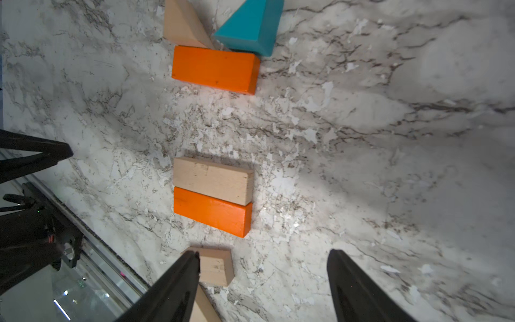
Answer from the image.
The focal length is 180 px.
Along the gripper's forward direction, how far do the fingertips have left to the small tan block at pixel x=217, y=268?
5.6 centimeters.
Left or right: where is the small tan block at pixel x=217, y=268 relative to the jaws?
Left.
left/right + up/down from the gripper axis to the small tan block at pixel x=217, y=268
Left: 4.3 centimeters; down: 8.6 centimeters.
